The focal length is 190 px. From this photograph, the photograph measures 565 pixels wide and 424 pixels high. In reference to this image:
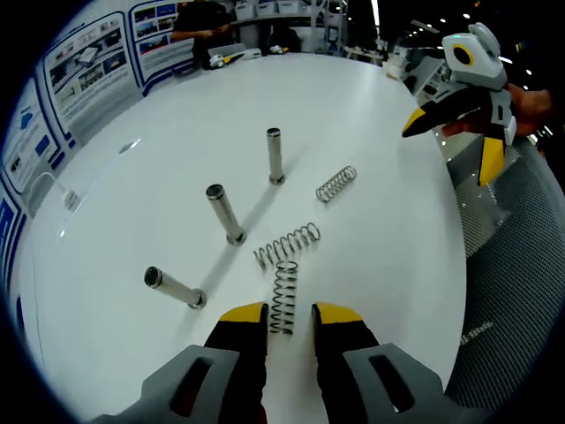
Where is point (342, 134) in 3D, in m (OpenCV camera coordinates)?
(0.081, -0.119, 0.247)

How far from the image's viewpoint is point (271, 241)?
0.150 meters

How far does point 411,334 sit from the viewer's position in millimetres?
98

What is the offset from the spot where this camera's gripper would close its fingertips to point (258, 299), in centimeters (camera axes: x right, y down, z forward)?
(-2.4, 0.1, 0.7)

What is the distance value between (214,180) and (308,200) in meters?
0.104

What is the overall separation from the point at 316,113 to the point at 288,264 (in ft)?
0.880

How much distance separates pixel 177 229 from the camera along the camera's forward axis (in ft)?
0.516

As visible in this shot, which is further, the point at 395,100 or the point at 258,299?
the point at 395,100

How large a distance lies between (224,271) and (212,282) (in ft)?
0.043

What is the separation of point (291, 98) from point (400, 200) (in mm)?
302

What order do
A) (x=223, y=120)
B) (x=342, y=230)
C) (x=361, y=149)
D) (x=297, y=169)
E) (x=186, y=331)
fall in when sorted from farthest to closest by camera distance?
(x=223, y=120) → (x=361, y=149) → (x=297, y=169) → (x=342, y=230) → (x=186, y=331)

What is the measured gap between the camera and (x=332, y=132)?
24.8 cm

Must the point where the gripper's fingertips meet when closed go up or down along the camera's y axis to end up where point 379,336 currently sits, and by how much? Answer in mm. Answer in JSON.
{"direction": "down", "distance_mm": 29}

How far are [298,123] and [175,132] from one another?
8.90 inches

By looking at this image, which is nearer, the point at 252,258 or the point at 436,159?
the point at 252,258

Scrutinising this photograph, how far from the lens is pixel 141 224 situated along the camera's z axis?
160mm

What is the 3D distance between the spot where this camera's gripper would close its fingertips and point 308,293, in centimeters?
1.6

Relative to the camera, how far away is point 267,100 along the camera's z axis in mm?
334

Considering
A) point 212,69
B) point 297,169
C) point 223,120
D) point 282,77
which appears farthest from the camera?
point 212,69

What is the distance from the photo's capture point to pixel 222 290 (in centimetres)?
12.6

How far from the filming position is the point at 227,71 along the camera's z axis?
62.3 cm

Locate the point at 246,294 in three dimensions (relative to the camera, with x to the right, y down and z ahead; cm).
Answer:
(-2.9, 5.7, 12.5)

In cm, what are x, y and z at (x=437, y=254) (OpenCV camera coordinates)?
(14.7, 3.8, 13.6)

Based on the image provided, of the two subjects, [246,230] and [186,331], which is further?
[246,230]

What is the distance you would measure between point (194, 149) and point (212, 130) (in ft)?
0.179

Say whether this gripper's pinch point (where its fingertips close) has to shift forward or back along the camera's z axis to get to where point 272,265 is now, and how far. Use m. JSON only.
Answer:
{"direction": "forward", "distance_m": 0.023}

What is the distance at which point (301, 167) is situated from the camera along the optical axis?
0.662ft
